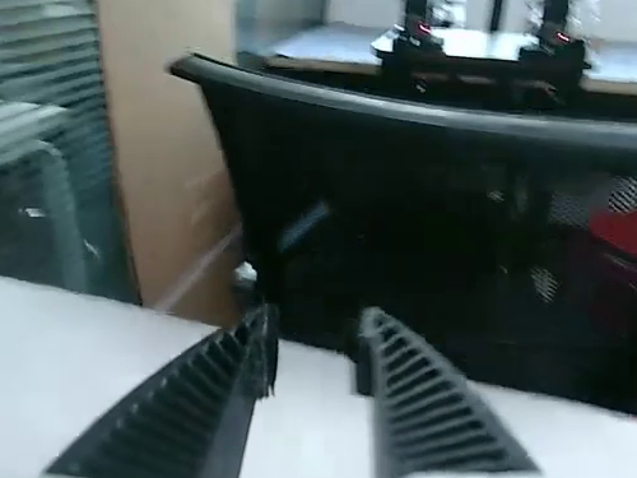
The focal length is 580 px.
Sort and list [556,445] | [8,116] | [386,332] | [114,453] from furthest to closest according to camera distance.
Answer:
[8,116]
[556,445]
[386,332]
[114,453]

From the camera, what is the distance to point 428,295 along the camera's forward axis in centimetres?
58.2

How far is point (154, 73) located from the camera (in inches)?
34.89

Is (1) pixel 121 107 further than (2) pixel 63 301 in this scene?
Yes

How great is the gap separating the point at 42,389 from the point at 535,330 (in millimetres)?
435

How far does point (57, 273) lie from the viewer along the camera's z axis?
0.962 m

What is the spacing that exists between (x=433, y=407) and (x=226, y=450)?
36 mm

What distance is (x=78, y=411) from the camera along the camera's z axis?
39.3cm

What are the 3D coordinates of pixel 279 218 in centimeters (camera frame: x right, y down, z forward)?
(-4.0, -2.1, 59.5)

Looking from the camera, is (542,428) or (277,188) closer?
(542,428)

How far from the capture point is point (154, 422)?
0.305 feet

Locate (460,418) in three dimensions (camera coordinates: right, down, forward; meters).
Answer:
(0.023, 0.029, 0.094)

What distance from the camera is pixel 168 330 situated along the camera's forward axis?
46.4 centimetres

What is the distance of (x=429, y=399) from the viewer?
0.325 feet

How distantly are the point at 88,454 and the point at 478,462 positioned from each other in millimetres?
56

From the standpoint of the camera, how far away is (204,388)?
103 millimetres

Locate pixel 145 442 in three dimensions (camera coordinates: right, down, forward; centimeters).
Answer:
(-2.6, 3.1, 8.9)

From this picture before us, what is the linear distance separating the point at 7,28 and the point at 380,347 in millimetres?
862

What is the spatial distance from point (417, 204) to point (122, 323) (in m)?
0.277

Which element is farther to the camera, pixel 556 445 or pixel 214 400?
pixel 556 445

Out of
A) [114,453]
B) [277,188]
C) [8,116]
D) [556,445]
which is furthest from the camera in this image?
[8,116]

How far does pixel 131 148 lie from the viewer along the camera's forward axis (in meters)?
0.888
